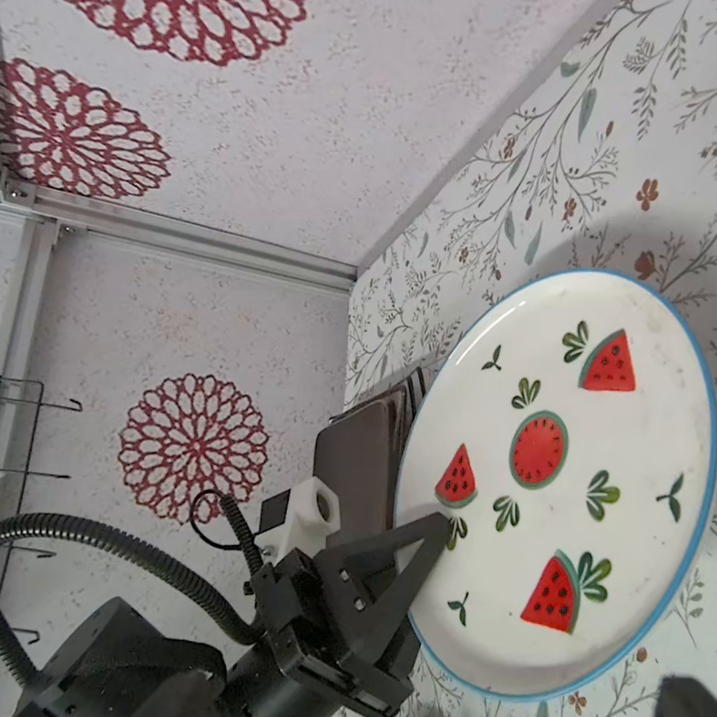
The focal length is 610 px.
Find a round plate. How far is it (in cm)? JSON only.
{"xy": [565, 434], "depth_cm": 32.2}
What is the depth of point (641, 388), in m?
0.293
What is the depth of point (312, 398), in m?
0.826
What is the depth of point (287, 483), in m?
0.783
